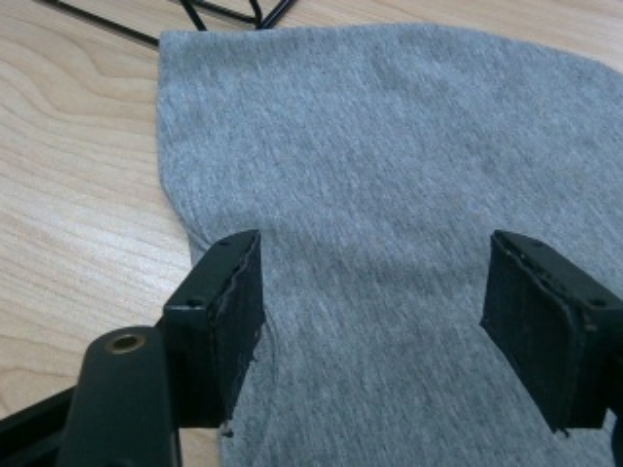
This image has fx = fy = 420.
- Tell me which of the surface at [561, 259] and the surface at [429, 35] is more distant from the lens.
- The farther one is the surface at [429, 35].
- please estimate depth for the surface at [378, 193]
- 15.4 cm from the camera.
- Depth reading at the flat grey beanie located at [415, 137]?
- Close to 16.7 cm.
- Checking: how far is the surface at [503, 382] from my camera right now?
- I'd say 12.2 cm.
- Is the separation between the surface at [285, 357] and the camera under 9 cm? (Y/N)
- N.
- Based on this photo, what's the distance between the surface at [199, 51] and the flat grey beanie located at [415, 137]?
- About 9.4 cm apart.
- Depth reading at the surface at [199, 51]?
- Looks like 17.4 cm.
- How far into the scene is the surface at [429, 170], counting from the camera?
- The depth is 15.9 cm.
